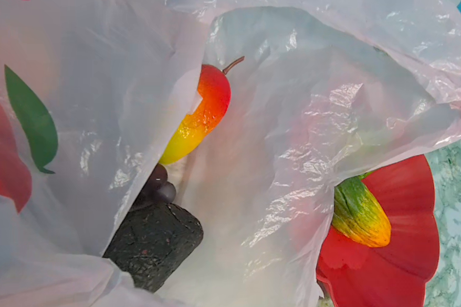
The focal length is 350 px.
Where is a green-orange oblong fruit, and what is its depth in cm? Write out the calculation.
Pixel: (362, 222)
Edges: (337, 230), (379, 204)
Size in the image = √((379 − 337)² + (230 − 204)²) = 49 px
Real size ≈ 5.0 cm
Distance from the camera = focal length × real size / size in the image = 350 × 5.0 / 49 = 35.7 cm
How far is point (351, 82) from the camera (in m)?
0.265
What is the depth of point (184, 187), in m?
0.287
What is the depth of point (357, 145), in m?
0.277
